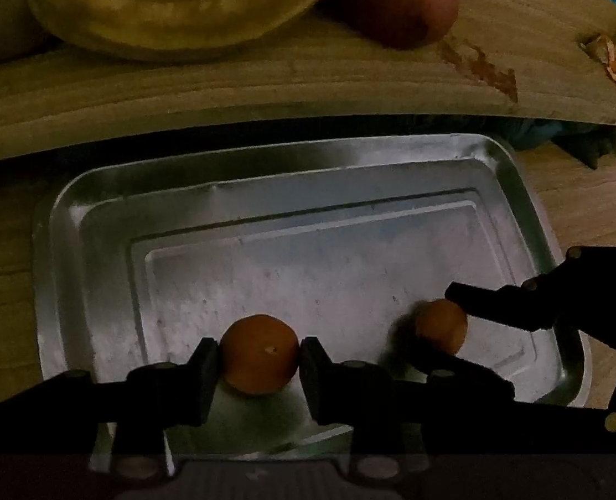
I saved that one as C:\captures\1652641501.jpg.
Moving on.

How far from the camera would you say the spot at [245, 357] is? 15.6 centimeters
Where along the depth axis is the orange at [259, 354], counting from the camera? 15.6 centimeters
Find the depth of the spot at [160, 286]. 18.1 centimeters
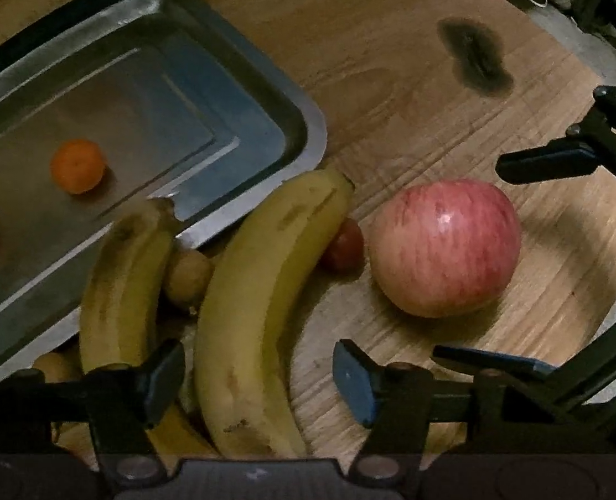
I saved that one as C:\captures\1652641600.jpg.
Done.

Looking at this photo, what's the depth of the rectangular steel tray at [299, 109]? 21.8 centimeters
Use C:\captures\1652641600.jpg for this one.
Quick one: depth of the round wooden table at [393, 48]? 26.2 centimeters
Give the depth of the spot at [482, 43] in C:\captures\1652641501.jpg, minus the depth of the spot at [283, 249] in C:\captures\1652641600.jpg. 8.8 centimeters
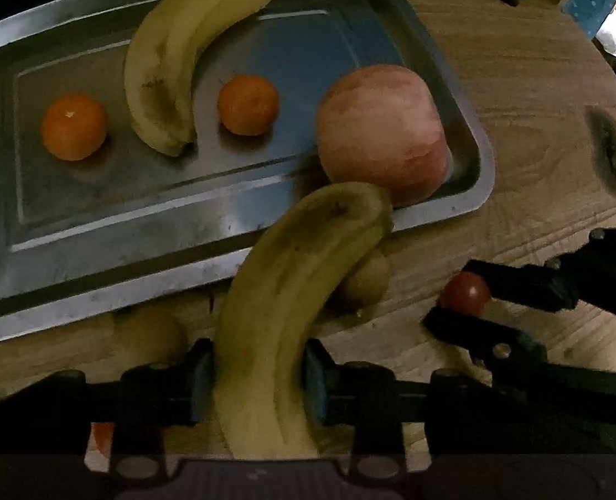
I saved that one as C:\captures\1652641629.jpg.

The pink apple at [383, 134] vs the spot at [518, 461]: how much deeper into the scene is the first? 8.5 centimeters
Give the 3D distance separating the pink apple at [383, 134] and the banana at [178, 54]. 10.8 centimeters
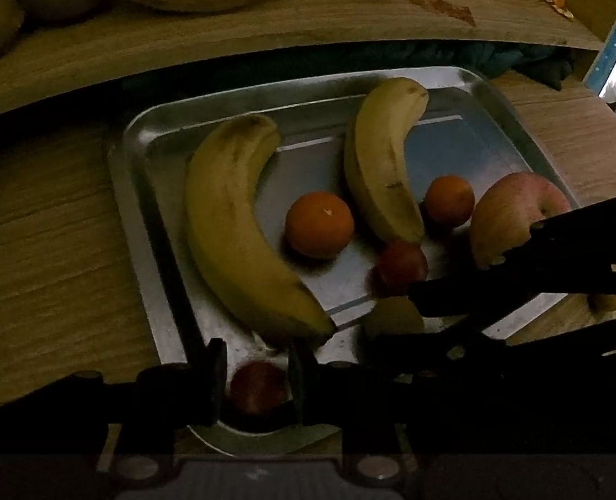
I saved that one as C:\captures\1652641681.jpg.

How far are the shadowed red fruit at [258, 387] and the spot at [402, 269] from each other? 8.8 centimeters
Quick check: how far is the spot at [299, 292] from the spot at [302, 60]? 16.0 centimeters
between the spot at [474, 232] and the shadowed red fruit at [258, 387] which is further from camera The spot at [474, 232]
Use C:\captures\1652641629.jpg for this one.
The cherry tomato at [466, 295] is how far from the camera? 17.1 centimeters
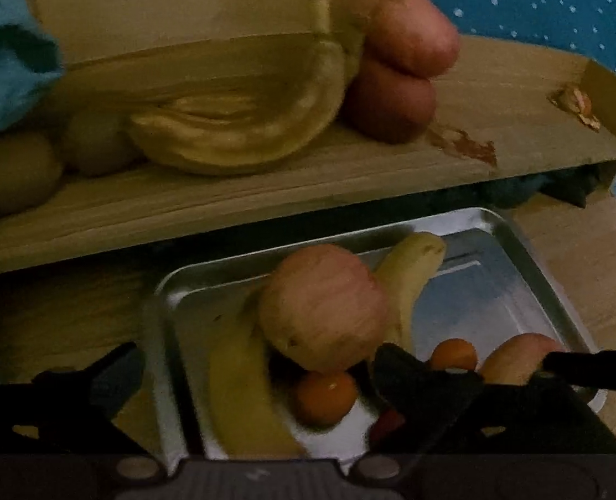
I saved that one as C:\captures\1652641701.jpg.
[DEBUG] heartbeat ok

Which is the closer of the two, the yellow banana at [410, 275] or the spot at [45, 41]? The spot at [45, 41]
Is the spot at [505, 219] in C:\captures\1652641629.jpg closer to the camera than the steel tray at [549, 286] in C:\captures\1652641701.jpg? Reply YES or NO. YES
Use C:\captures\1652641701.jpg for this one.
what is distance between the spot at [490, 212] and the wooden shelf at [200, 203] 24.0 centimeters
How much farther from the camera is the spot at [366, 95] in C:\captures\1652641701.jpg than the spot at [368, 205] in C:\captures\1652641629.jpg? 13.1 centimeters
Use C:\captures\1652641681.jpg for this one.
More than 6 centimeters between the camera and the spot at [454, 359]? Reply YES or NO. YES
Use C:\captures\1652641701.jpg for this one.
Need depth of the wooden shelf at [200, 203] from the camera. 23.7 centimeters
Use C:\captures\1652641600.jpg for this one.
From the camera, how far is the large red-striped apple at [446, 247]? 14.1 centimeters
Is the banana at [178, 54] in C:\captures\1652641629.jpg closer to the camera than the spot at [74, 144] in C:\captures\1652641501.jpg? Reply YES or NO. NO
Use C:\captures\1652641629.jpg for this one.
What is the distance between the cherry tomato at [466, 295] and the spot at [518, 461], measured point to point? 11.7 centimeters
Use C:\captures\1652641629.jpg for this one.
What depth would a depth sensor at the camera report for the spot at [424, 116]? 14.4 centimeters
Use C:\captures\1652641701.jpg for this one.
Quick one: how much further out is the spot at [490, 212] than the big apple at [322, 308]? 14.7 centimeters
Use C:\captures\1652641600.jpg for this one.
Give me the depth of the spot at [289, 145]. 22.3 centimeters
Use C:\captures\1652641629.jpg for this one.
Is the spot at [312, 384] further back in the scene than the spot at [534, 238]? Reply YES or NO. NO
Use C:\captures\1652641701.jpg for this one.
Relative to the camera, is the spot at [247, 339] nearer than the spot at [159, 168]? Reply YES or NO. YES
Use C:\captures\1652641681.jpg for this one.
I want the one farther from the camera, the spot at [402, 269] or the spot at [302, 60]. The spot at [302, 60]
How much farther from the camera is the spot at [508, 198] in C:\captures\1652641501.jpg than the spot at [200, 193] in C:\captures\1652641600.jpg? 5.4 centimeters
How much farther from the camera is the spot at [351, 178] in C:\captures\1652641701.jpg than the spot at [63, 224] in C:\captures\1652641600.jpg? 7.2 centimeters
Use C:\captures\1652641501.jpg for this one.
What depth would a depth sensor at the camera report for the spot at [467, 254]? 23.6 centimeters
